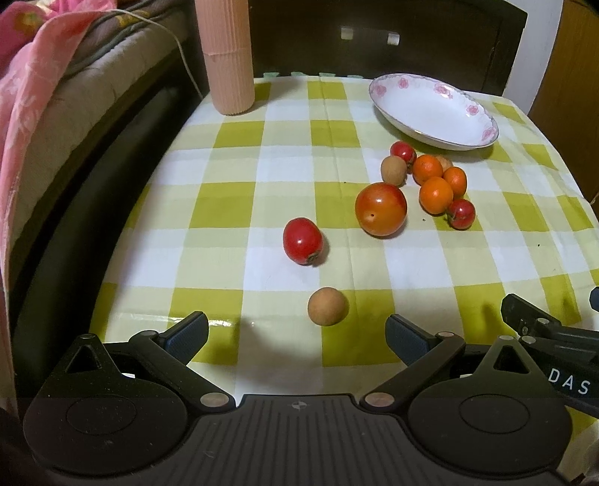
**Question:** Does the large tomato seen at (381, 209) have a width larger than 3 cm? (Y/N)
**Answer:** Y.

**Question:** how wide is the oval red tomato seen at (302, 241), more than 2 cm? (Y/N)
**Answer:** Y.

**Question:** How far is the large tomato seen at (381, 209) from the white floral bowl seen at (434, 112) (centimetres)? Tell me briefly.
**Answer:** Roughly 25.0 cm.

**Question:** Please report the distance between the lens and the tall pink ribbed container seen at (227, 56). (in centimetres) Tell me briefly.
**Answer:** I'd estimate 25.6 cm.

